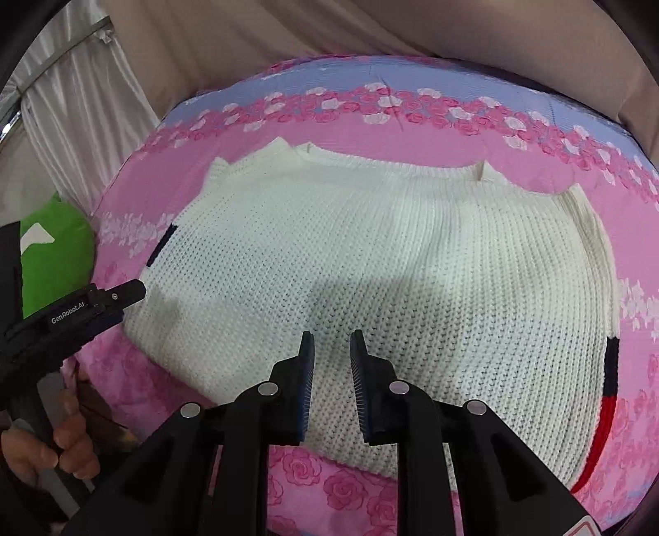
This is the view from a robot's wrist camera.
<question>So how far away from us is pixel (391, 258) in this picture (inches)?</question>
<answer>6.4 in</answer>
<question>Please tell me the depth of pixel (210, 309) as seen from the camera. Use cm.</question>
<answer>16.7 cm</answer>
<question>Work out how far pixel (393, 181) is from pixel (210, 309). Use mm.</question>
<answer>181 mm</answer>
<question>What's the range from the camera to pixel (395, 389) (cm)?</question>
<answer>7.7 cm</answer>
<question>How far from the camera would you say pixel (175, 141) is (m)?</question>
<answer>0.403 m</answer>
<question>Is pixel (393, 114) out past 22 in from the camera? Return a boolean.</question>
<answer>False</answer>
